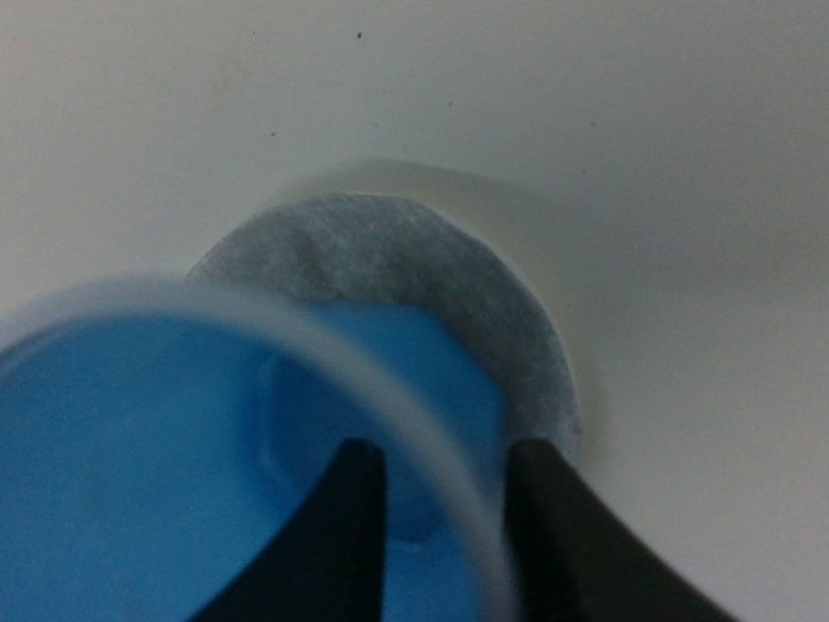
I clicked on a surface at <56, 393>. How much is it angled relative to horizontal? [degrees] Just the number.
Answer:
37
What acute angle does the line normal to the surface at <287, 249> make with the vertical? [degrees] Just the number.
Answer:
1
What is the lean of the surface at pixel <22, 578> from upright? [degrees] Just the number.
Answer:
87
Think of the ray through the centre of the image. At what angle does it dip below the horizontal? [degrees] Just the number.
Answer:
76
